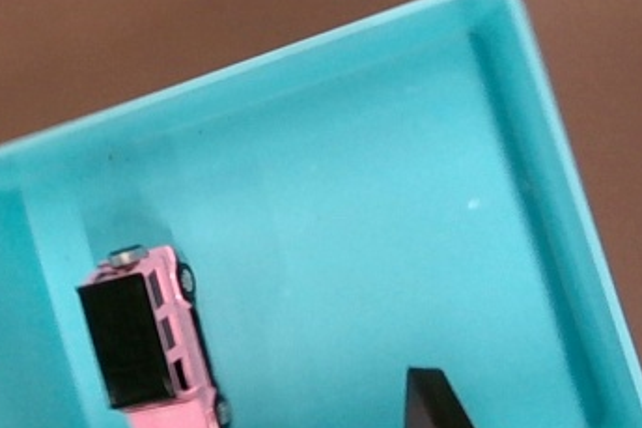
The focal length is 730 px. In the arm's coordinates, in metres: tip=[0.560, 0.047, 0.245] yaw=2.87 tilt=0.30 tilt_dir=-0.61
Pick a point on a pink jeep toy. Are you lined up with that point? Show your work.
Pink jeep toy: at (137, 298)
Spot straight below the gripper: (348, 217)
Gap right in the picture: about -0.105 m
Gap up in the picture: about -0.039 m
Picture right, in the arm's axes = (cos(yaw), sin(yaw)) = (cos(2.87), sin(2.87)) = (-0.963, 0.268)
Picture up, in the arm's axes = (-sin(yaw), cos(yaw)) = (-0.268, -0.963)
Move = gap right * picture right + gap up * picture up = -0.105 * (-0.963, 0.268) + (-0.039) * (-0.268, -0.963) = (0.112, 0.009) m
New position = tip + move = (0.560, 0.047) + (0.112, 0.009) = (0.672, 0.056) m
Distance to move = sqrt(0.112^2 + 0.009^2) = 0.112 m
Lined up (within 0.02 m)? 0.112 >= 0.02, so no
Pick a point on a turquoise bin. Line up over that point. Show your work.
Turquoise bin: at (364, 189)
Spot straight below the gripper: (348, 217)
Gap right in the picture: about 0.009 m
Gap up in the picture: about 0.016 m
Picture right, in the arm's axes = (cos(yaw), sin(yaw)) = (cos(2.87), sin(2.87)) = (-0.963, 0.268)
Picture up, in the arm's axes = (-sin(yaw), cos(yaw)) = (-0.268, -0.963)
Move = gap right * picture right + gap up * picture up = 0.009 * (-0.963, 0.268) + 0.016 * (-0.268, -0.963) = (-0.013, -0.013) m
New position = tip + move = (0.560, 0.047) + (-0.013, -0.013) = (0.547, 0.034) m
Distance to move = sqrt((-0.013)^2 + (-0.013)^2) = 0.018 m
Lined up before moving (within 0.02 m)? 0.018 < 0.02, so yes
